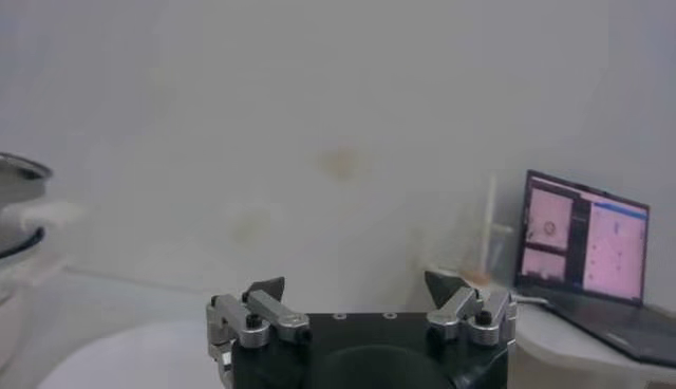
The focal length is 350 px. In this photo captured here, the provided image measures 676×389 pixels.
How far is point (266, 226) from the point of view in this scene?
27.20 inches

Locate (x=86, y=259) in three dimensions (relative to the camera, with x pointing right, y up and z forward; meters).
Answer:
(-0.474, -0.109, 0.641)

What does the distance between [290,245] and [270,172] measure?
0.152 meters

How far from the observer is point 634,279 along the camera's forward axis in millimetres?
767

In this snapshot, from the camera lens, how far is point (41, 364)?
40.6 centimetres

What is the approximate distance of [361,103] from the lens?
2.249 feet

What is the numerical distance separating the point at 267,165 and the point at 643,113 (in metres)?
0.869

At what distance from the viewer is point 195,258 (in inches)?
26.63

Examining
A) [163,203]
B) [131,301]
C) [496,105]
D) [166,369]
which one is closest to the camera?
[166,369]

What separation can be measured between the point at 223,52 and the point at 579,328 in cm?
75.6

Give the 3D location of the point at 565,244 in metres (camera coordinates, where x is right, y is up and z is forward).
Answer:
(0.476, -0.092, 0.730)

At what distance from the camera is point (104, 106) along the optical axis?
2.056ft

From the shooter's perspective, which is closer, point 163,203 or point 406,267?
point 163,203

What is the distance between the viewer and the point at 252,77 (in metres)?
0.648

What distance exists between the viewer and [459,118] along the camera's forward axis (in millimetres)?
726

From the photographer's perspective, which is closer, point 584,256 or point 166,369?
point 166,369

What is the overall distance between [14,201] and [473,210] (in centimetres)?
74.4

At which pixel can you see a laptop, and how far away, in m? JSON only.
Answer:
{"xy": [586, 238], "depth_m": 0.744}
